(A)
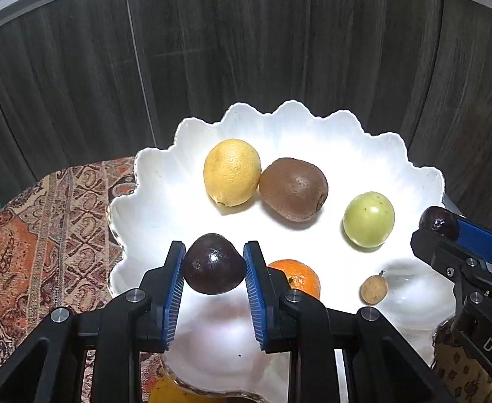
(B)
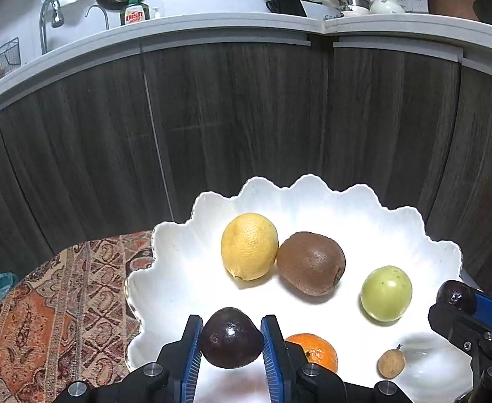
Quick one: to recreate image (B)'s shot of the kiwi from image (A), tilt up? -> yes
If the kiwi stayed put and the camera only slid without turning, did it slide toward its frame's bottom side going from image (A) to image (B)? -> no
